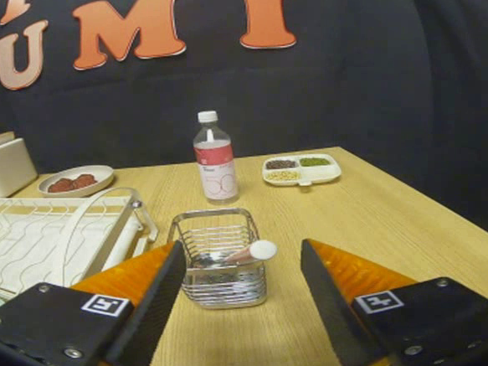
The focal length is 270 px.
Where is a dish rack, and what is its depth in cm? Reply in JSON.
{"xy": [9, 242], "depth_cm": 31.1}
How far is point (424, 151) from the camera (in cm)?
71.5
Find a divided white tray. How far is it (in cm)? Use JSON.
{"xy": [306, 175], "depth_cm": 49.9}
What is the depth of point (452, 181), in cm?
64.5
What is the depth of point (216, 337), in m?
0.179
